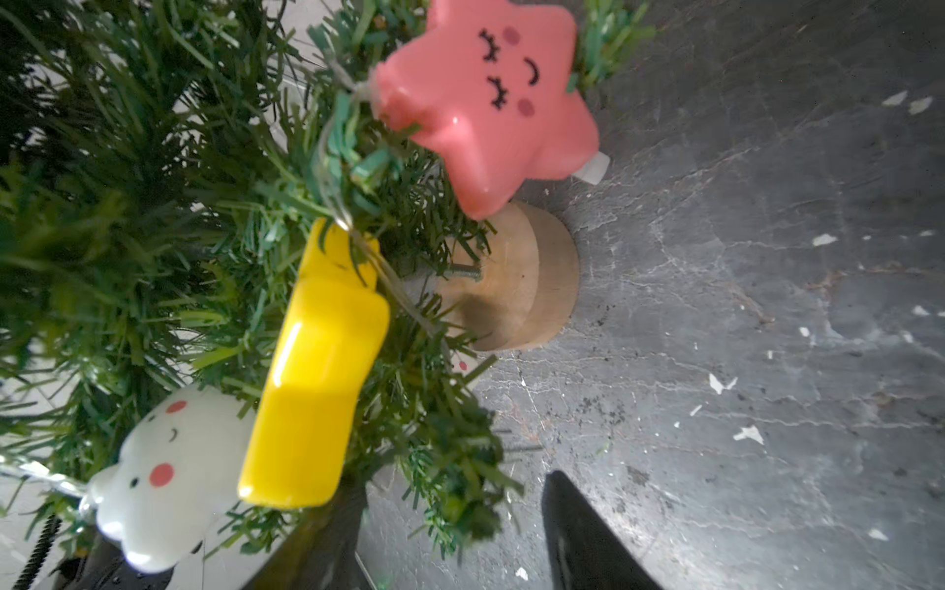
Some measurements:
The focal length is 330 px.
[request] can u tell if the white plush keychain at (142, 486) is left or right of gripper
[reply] left
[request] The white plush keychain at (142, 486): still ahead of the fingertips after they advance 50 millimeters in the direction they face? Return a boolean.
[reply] false
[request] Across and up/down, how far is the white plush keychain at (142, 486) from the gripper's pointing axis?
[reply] 137 millimeters to the left / 46 millimeters down
